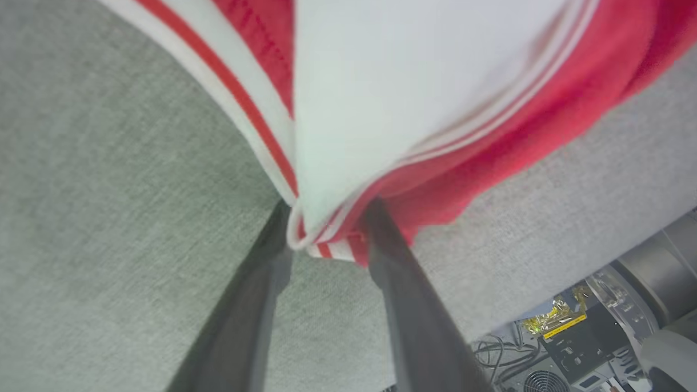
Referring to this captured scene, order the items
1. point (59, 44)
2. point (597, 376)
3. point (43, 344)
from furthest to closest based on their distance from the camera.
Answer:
point (597, 376) > point (43, 344) > point (59, 44)

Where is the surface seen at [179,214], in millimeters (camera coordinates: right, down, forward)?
(-54, 6, 88)

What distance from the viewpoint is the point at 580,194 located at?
0.11 metres

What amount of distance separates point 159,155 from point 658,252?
456mm

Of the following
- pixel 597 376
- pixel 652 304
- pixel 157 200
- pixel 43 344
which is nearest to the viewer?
pixel 157 200

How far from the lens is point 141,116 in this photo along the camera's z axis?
7.2cm

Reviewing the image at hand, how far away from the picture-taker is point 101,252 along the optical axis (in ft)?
0.31

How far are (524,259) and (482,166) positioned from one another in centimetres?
6.0

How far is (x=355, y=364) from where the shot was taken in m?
0.15

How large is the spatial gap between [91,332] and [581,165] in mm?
207

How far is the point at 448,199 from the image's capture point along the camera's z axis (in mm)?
99

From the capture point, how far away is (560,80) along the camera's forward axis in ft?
0.26

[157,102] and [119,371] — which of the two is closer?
[157,102]

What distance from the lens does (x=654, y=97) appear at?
86mm

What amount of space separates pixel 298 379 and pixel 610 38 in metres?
0.19

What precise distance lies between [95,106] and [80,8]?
0.91 inches

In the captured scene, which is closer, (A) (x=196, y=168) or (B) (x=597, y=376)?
(A) (x=196, y=168)

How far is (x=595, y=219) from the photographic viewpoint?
117 mm

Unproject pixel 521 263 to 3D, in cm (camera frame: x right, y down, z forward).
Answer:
(7.8, 3.0, 12.6)

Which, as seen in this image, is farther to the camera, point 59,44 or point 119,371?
point 119,371

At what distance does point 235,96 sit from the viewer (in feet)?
0.23

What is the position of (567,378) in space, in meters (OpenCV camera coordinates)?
(0.423, 0.353, 0.532)
